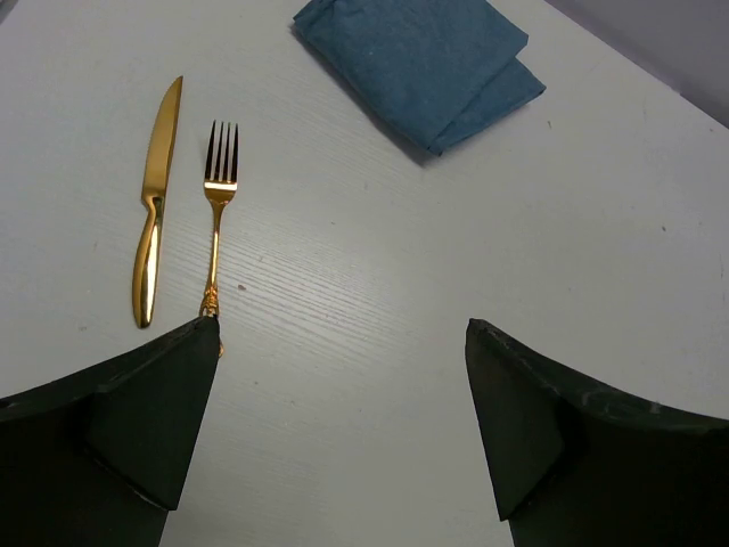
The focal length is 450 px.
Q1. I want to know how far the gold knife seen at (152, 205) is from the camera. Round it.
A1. 0.36 m

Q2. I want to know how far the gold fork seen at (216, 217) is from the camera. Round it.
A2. 0.38 m

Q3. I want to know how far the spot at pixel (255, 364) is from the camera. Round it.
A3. 0.37 m

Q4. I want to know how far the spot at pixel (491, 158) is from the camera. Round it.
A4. 0.49 m

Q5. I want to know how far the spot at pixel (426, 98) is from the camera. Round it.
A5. 0.43 m

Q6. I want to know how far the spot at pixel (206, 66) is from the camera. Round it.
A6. 0.40 m

